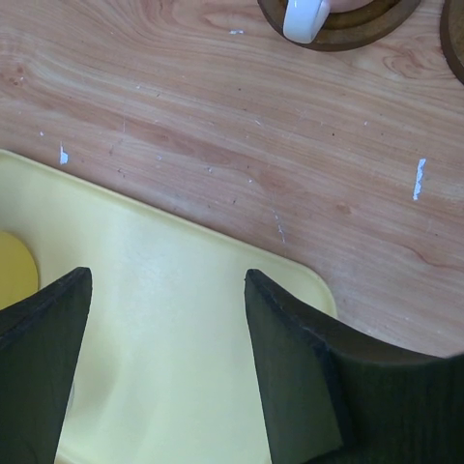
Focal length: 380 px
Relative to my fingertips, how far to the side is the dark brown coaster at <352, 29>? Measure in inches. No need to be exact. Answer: right by 4
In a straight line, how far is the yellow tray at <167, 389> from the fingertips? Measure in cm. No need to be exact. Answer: 16
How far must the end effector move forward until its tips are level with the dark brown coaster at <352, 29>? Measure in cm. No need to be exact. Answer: 16
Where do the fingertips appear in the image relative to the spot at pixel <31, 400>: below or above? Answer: above
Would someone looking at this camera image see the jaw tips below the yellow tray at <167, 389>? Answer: no
